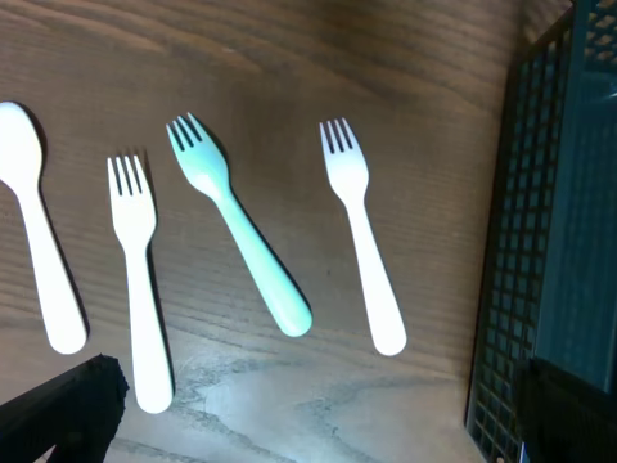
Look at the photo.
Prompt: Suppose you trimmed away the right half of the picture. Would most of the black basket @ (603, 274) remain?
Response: no

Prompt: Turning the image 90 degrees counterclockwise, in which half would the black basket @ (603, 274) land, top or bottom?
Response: top

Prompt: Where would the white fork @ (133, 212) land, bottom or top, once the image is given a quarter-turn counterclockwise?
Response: bottom

